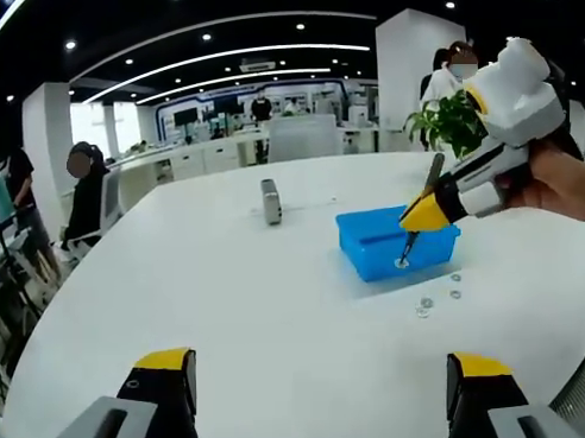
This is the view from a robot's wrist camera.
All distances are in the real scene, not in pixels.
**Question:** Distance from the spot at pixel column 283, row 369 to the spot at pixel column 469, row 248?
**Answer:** It's about 357 mm.

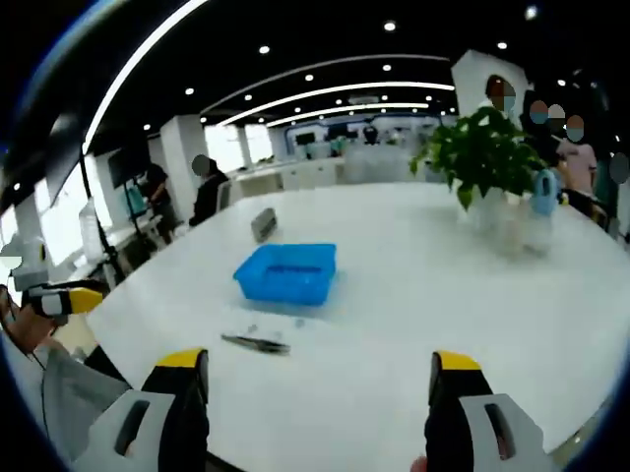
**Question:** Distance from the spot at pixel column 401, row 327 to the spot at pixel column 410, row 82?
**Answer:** It's about 4720 mm.

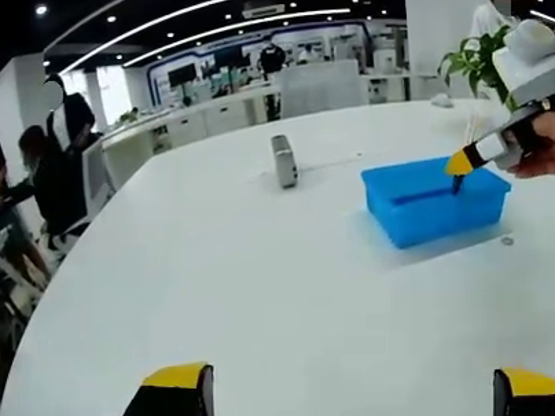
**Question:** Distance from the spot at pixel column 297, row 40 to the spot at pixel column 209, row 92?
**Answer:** It's about 1768 mm.

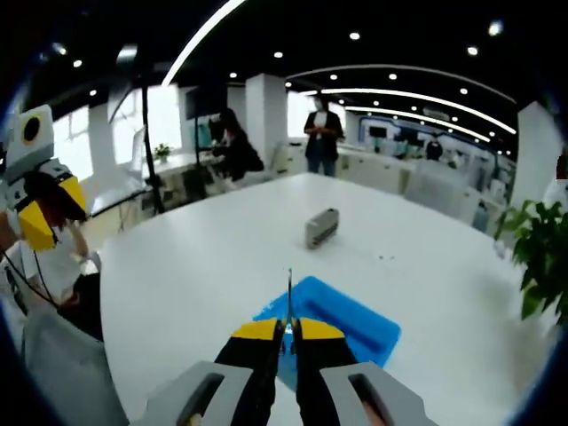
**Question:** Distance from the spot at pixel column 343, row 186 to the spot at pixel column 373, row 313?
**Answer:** It's about 789 mm.

